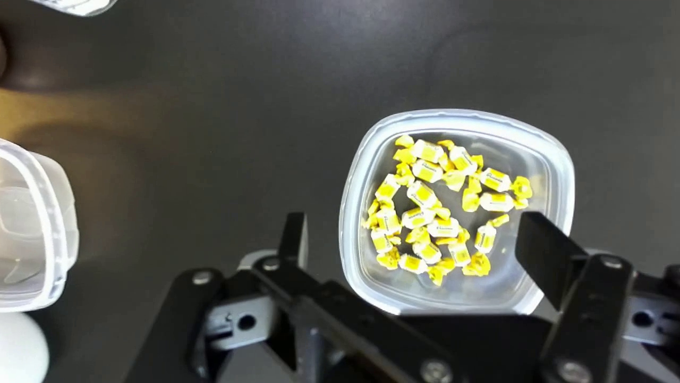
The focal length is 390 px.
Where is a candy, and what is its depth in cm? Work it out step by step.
Pixel: (428, 172)
Opposite edges: (412, 166), (441, 176)
Size in pixels = sqrt((441 - 412)^2 + (176 - 166)^2) = 31 px
Real size ≈ 2.6 cm
Distance = focal length * real size / size in pixels = 390 * 2.6 / 31 = 32.7 cm
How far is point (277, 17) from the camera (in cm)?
33.5
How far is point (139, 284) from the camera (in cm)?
41.8
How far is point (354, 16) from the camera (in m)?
0.326
